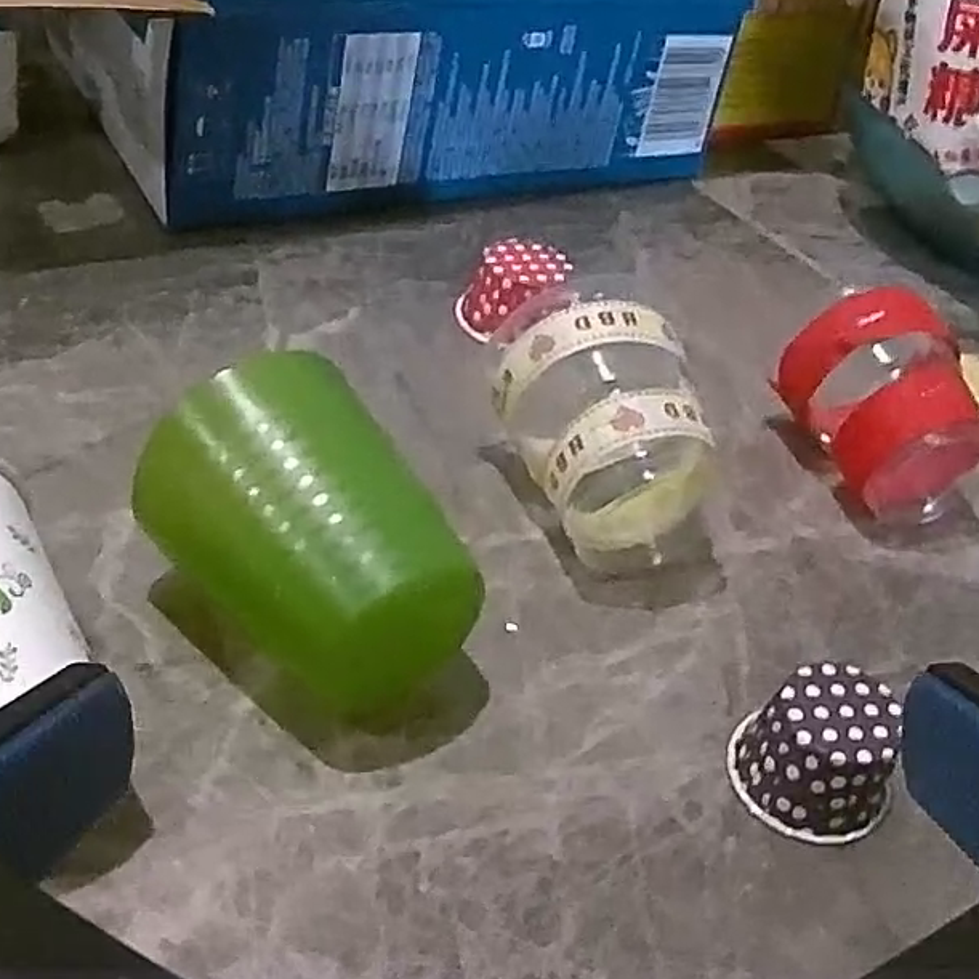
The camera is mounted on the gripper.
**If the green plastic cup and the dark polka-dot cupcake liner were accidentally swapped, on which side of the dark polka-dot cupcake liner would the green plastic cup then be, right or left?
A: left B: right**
B

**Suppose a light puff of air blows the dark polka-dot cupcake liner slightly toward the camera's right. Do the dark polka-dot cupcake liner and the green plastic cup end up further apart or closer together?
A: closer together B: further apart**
B

